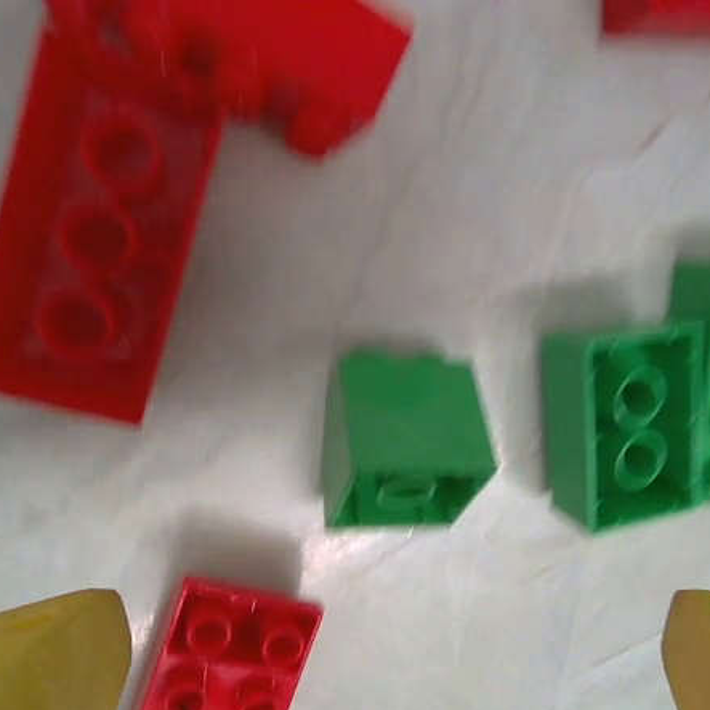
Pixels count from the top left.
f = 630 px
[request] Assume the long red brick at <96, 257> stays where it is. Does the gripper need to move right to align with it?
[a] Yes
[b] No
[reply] [b] No
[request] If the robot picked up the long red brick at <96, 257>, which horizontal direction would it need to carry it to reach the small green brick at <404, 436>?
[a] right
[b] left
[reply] [a] right
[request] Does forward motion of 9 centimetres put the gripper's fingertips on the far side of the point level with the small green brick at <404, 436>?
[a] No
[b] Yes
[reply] [b] Yes
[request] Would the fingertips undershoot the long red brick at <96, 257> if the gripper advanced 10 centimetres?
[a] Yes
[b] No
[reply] [b] No
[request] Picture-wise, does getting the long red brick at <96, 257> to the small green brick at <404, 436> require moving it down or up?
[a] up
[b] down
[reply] [b] down
